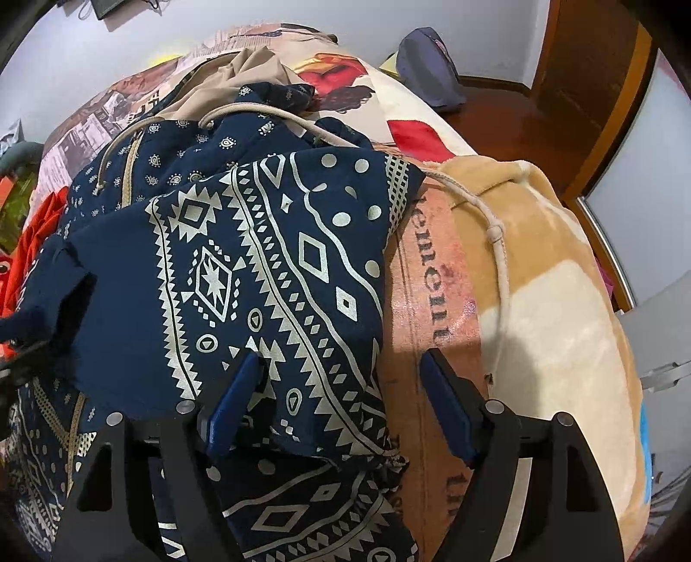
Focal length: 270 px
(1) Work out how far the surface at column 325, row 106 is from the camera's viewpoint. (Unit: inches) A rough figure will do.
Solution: 10 inches.
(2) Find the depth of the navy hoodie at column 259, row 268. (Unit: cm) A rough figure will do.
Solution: 12 centimeters.
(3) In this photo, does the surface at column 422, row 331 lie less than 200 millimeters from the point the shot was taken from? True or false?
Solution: True.
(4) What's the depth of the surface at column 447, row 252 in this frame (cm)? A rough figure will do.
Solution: 13 centimeters.
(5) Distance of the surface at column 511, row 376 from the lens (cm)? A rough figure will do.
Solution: 10 centimeters.
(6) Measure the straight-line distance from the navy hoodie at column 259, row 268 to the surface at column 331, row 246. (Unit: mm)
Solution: 36 millimeters.
